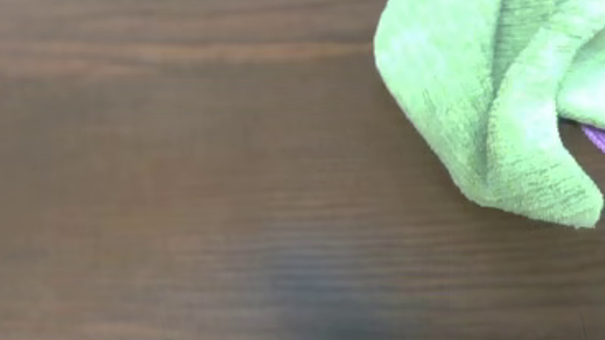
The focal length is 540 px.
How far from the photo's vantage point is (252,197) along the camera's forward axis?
0.849 feet

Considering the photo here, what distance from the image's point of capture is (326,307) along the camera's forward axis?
226mm

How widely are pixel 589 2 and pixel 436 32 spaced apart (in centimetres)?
6.3

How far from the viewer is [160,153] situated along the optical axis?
0.276 meters

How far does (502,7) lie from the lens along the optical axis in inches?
10.64

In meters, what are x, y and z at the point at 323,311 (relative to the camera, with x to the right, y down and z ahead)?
(0.009, 0.060, 0.225)

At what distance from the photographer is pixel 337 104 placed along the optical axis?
0.958 ft

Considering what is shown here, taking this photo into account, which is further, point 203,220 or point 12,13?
point 12,13

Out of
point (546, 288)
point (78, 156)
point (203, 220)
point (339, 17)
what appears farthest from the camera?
point (339, 17)

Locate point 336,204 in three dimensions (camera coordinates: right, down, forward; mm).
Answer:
(16, 17, 256)

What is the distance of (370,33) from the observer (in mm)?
322

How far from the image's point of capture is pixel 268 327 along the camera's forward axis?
221mm

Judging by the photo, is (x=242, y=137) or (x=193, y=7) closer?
(x=242, y=137)

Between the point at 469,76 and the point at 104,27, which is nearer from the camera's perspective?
the point at 469,76

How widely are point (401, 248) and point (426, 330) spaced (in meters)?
0.038

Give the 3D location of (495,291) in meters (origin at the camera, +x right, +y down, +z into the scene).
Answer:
(0.082, 0.052, 0.230)

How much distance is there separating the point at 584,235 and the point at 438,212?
63 millimetres

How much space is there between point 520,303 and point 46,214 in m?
0.223

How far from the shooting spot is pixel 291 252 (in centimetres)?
24.2

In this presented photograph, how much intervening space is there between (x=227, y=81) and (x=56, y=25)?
0.415 ft

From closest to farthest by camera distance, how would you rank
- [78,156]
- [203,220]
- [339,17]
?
[203,220] → [78,156] → [339,17]

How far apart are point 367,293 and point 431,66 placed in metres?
0.111

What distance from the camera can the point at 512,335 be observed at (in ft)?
0.718
